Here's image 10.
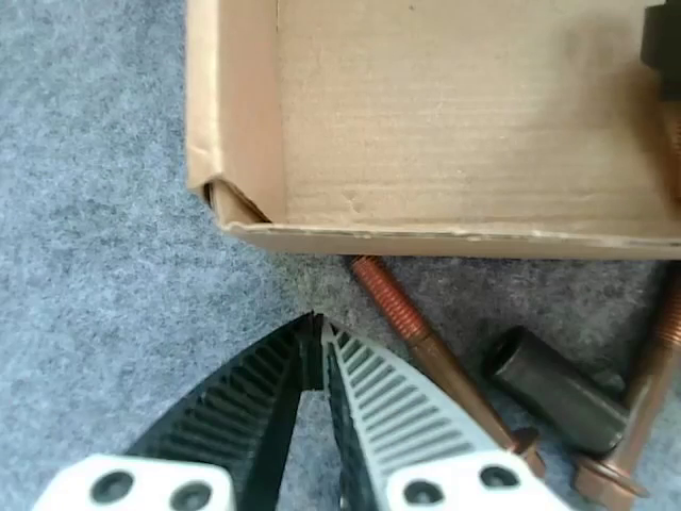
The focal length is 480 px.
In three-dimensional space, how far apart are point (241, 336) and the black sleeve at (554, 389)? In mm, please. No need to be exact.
83 millimeters
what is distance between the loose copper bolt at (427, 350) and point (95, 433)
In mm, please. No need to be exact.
92 millimeters
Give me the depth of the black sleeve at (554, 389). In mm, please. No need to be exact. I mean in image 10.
121 millimeters
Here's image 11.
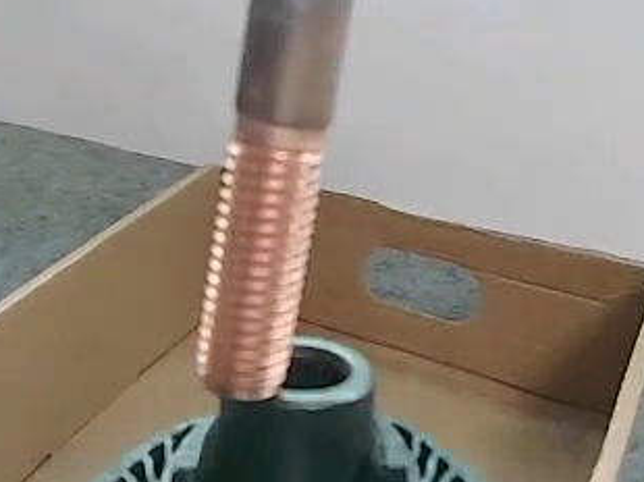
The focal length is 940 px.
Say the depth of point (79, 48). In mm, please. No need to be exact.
509 millimeters
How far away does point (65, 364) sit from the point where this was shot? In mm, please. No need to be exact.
313 millimeters
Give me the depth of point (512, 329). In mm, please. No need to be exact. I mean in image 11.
328 millimeters
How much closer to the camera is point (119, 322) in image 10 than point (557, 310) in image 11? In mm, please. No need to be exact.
182 millimeters
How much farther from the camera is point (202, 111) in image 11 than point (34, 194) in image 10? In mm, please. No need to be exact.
361 millimeters
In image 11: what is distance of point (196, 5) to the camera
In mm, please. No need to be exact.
465 millimeters
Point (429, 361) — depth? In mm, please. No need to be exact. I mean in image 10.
127 millimeters
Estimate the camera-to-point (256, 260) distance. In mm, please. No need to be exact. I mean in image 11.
101 millimeters
